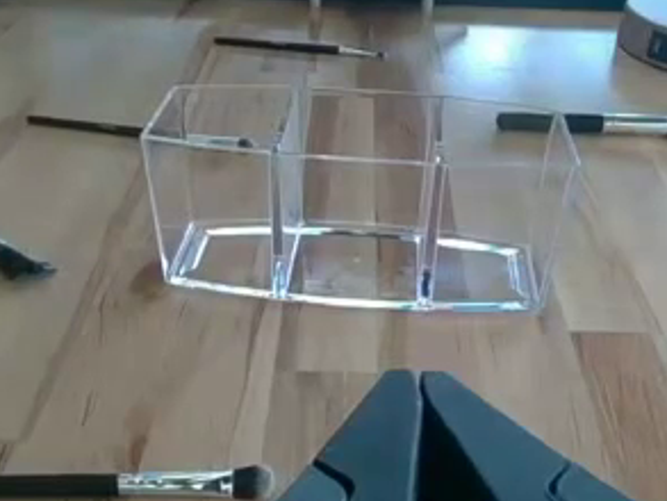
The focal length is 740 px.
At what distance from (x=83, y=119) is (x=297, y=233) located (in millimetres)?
196

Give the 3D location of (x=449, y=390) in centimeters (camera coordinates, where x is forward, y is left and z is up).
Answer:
(9.7, -1.5, -1.9)

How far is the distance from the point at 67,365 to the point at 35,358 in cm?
1.5

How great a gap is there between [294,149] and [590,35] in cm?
33.8

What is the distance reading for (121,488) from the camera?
261 mm

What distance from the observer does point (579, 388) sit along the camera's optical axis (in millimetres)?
305

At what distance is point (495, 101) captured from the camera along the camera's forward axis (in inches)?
21.07

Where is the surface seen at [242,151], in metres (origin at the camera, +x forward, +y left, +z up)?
(0.428, 0.052, 0.057)

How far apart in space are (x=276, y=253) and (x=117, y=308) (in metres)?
0.080

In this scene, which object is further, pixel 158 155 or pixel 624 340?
pixel 158 155

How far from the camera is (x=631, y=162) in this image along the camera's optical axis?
46.3cm

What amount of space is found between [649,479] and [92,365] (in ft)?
0.743

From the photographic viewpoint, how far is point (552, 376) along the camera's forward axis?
0.310m

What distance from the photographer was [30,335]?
326 millimetres

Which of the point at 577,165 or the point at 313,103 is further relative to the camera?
the point at 313,103

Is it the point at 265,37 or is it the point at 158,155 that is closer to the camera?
the point at 158,155

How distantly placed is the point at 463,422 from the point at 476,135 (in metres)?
0.424

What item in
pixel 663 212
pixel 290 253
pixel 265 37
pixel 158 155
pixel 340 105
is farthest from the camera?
pixel 265 37

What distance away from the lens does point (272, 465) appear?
271mm

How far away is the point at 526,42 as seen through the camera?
2.069 ft

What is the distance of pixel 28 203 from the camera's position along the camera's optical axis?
41.4 cm

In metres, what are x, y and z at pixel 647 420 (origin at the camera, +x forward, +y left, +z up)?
(0.290, -0.126, -0.068)

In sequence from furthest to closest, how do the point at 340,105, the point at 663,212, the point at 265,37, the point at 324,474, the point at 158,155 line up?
the point at 265,37, the point at 340,105, the point at 158,155, the point at 663,212, the point at 324,474
